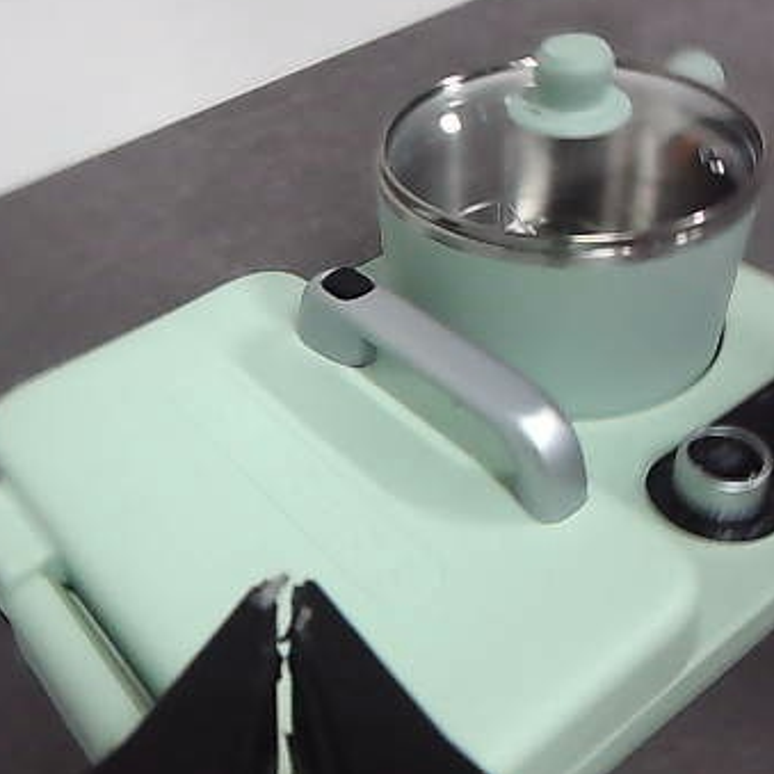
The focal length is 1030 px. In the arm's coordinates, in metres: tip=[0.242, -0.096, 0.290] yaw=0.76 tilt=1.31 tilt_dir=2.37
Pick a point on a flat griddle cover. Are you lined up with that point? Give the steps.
Flat griddle cover: at (288, 485)
Spot straight below the gripper: below the image
Gap right in the image ≈ -0.026 m
Gap up in the image ≈ 0.207 m
Image right, in the arm's axes = (cos(yaw), sin(yaw)) = (cos(0.76), sin(0.76)) = (0.725, 0.689)
Image up, in the arm's axes = (-sin(yaw), cos(yaw)) = (-0.689, 0.725)
Move = gap right × image right + gap up × image up = -0.026 × (0.725, 0.689) + 0.207 × (-0.689, 0.725) = (-0.161, 0.132) m
New position = tip + move = (0.242, -0.096) + (-0.161, 0.132) = (0.081, 0.036) m
Length of the move = √((-0.161)² + 0.132²) = 0.208 m
Lined up (within 0.02 m)? 0.208 ≥ 0.02, so no
